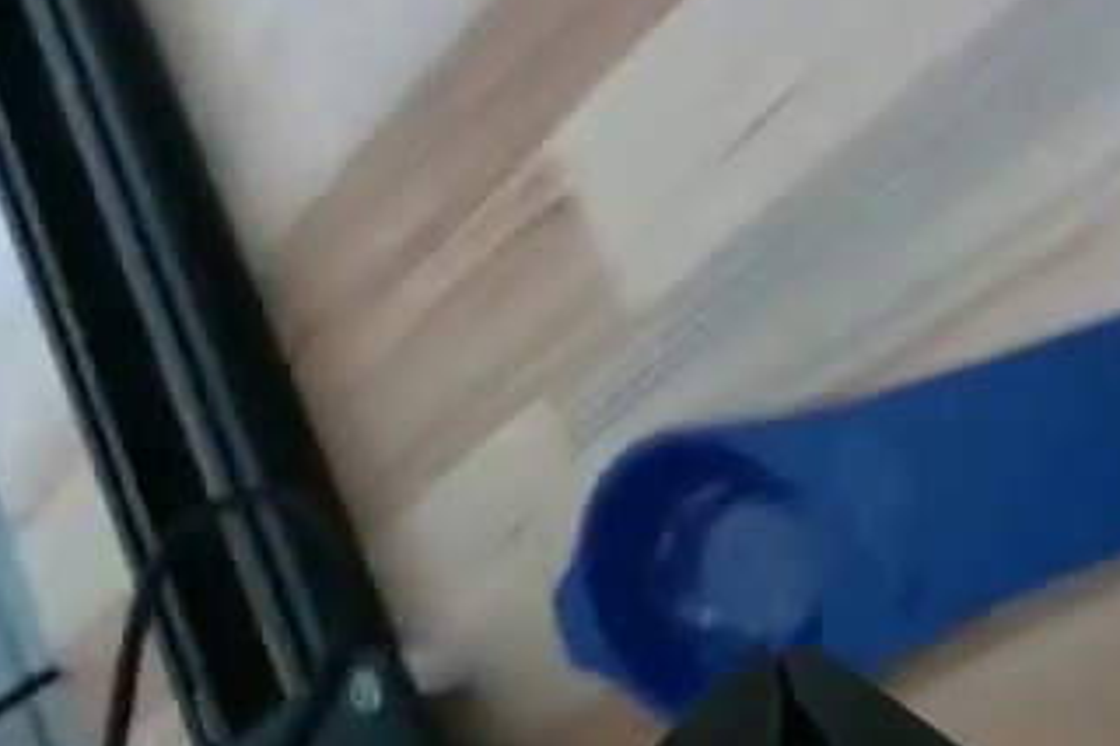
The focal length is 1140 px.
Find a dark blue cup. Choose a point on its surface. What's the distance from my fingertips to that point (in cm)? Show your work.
Where the fingertips would meet: pixel (770, 701), depth ≈ 11.0 cm
Dark blue cup: pixel (936, 509), depth ≈ 17.2 cm
Forward = object depth - fingertip depth = 17.2 - 11.0 = 6.2 cm
Right of the fingertips ≈ 3.1 cm
Down from the fingertips ≈ -1.8 cm
Straight-line distance = √(forward² + right² + down²) = √(6.2² + 3.1² + (-1.8)²) = 7.2 cm
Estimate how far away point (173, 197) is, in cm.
30.4
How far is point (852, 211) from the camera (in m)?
0.197
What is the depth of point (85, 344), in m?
0.331
